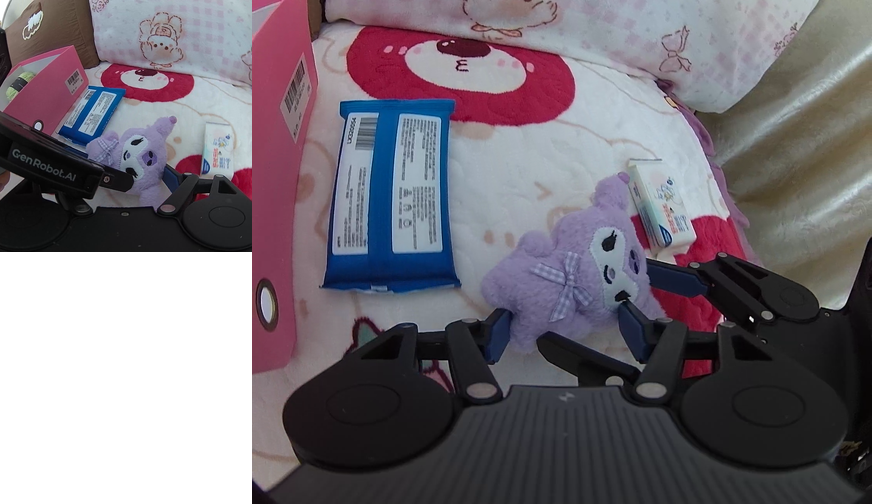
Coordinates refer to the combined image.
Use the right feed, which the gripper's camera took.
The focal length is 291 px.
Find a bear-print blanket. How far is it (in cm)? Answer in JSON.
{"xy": [524, 163], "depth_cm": 20.5}
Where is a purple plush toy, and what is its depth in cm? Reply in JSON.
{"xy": [574, 272], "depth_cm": 14.1}
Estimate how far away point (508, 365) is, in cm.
15.6
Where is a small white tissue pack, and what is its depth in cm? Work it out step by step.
Location: (663, 210)
Edge pixels: (644, 158), (676, 254)
Span in the image = √((676 − 644)² + (254 − 158)²) = 101 px
Physical span ≈ 8.7 cm
Distance = focal length × physical span / span in the image = 291 × 8.7 / 101 = 25.1 cm
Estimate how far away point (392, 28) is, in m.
0.184
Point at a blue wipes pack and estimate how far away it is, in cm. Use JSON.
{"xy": [392, 194], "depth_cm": 14.1}
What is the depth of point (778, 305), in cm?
12.3
